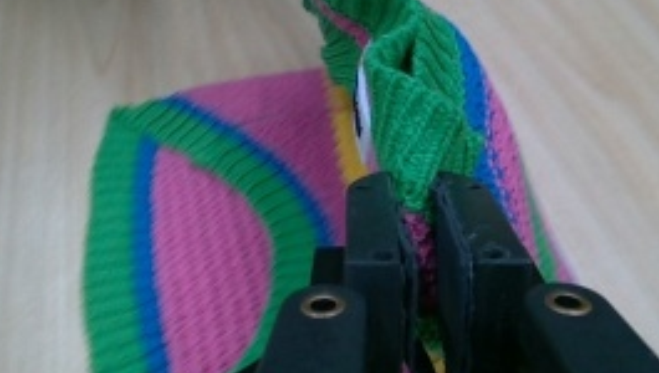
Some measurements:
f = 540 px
- measured depth of point (x=443, y=170): 4.3 inches
- farther item, point (x=463, y=155) vs point (x=157, y=269): point (x=157, y=269)
- depth difference (point (x=128, y=259) farther than point (x=361, y=324)): 5.1 inches
- camera depth of point (x=23, y=259): 7.7 inches
- Distance (point (x=443, y=170), point (x=128, y=259)): 5.1 inches
- point (x=244, y=344) z-depth: 7.0 inches
